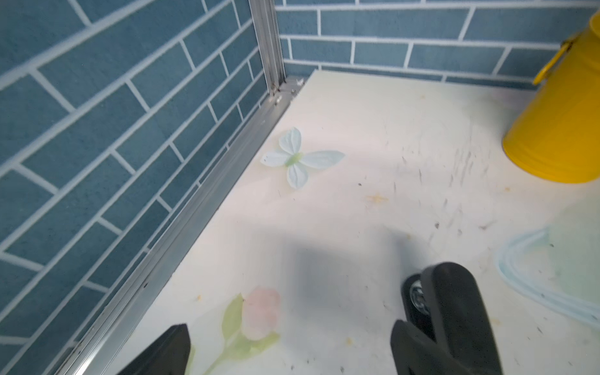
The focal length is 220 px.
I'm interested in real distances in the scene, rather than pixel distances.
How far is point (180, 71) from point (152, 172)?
0.135m

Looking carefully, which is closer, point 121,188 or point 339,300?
point 339,300

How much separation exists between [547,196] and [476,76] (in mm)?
213

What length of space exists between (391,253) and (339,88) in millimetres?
289

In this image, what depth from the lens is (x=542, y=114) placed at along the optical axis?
241mm

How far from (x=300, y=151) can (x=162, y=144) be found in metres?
0.191

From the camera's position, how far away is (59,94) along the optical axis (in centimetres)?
19.4

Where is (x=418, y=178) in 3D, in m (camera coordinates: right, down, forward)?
(0.144, -0.009, 0.274)

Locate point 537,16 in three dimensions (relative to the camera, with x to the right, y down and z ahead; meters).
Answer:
(0.299, -0.202, 0.304)

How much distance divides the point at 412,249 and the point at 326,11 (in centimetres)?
38.6

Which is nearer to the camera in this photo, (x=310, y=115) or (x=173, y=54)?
(x=173, y=54)

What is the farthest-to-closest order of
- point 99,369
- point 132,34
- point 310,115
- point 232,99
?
point 232,99, point 310,115, point 132,34, point 99,369

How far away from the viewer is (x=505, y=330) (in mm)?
179

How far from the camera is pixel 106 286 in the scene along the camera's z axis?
26.3 centimetres

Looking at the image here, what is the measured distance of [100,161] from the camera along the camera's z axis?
0.232 metres

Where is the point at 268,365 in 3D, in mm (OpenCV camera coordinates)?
(-28, 144, 178)

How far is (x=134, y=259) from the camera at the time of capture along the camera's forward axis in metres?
0.291

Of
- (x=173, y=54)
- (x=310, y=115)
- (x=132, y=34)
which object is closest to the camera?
(x=132, y=34)

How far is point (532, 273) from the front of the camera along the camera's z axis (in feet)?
0.664

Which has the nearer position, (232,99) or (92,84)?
(92,84)

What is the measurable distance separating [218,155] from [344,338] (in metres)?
0.333

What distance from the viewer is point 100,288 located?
0.844ft

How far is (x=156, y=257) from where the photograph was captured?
0.259 m
